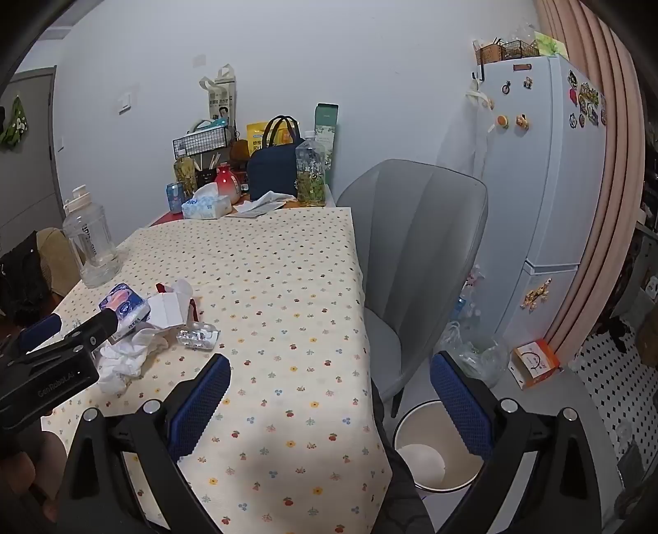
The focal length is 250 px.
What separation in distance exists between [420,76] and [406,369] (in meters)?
1.207

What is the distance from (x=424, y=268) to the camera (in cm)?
59.1

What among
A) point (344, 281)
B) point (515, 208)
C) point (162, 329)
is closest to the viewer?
point (162, 329)

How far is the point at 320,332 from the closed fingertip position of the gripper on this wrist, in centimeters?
18.1

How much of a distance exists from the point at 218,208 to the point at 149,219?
80.0cm

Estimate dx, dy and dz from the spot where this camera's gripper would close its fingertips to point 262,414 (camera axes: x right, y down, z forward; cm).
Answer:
(-6.5, 9.1, 8.4)

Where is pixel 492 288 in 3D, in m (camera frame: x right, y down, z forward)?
(0.774, 0.032, 1.019)

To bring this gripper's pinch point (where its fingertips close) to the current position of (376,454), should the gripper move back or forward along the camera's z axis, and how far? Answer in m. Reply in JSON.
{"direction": "forward", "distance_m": 0.062}

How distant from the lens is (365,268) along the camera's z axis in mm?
779

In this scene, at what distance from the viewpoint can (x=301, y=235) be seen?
555mm

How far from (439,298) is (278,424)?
16.28 inches

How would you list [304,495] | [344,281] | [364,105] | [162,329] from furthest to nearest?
[364,105] > [344,281] > [162,329] > [304,495]

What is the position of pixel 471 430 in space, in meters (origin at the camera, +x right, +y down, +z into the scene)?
(0.050, 0.052, 0.066)

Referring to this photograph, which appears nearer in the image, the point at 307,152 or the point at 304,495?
the point at 304,495

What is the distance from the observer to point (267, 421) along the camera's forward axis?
20.7 centimetres

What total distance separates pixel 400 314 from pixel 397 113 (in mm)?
892

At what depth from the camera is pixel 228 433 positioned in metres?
0.192

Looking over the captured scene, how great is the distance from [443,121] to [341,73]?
521mm

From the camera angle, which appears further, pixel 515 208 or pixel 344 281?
pixel 515 208

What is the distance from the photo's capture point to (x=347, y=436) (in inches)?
7.74

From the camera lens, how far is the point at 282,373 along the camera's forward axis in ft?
0.841

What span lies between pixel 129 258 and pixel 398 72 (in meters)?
1.246

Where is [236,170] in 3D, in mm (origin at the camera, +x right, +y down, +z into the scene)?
(-393, -475, 955)

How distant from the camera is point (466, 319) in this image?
3.538 ft

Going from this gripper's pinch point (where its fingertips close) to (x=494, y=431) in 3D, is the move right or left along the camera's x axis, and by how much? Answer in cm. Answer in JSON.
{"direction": "right", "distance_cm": 5.0}

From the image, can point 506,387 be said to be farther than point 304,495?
Yes

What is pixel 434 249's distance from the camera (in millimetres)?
558
